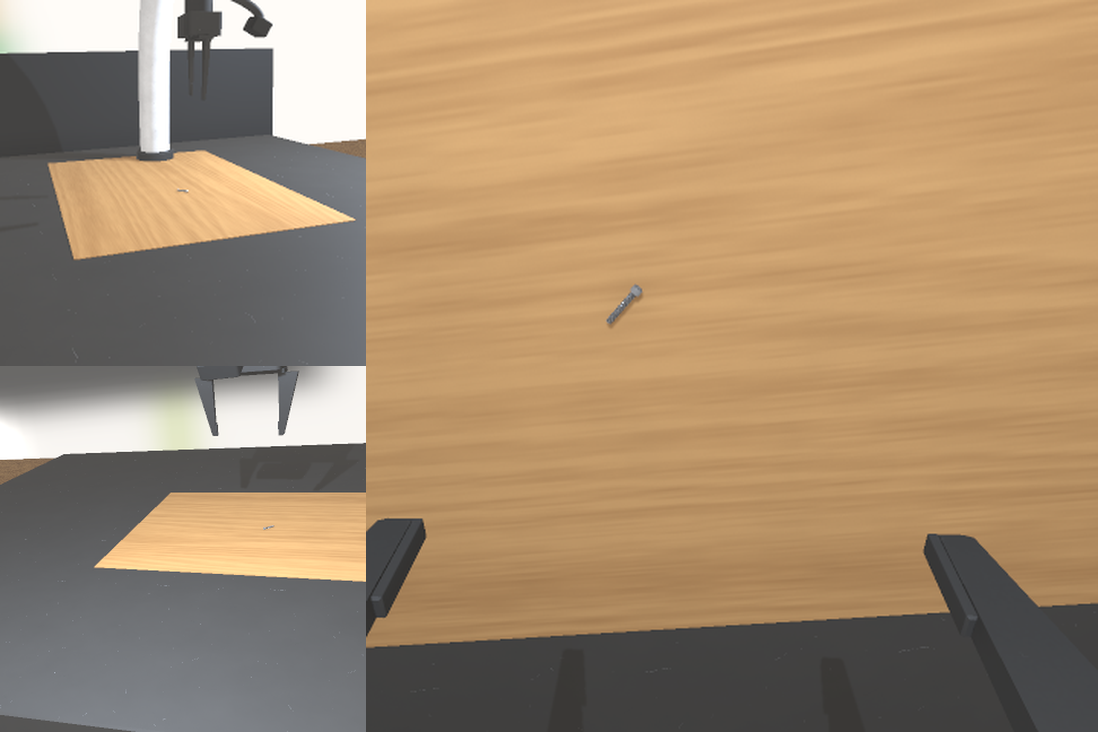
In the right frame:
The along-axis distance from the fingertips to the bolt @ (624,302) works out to 0.16 m.
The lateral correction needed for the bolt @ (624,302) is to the left.
